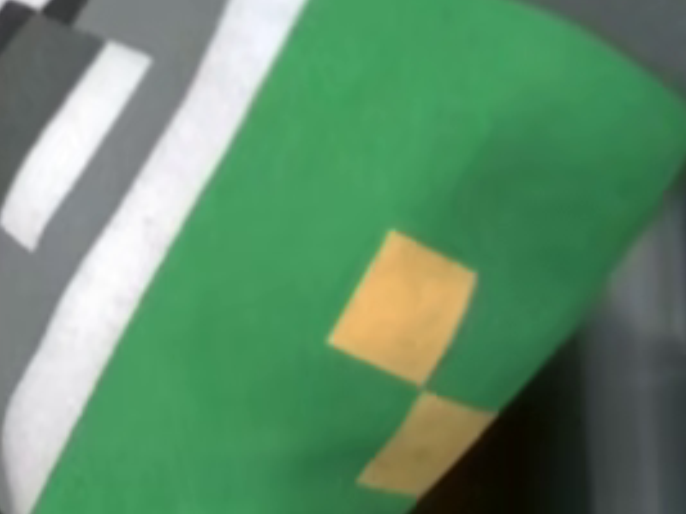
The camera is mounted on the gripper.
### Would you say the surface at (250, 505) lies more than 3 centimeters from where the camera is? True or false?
True.

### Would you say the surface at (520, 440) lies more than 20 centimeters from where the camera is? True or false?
True.

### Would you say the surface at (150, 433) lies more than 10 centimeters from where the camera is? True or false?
False.

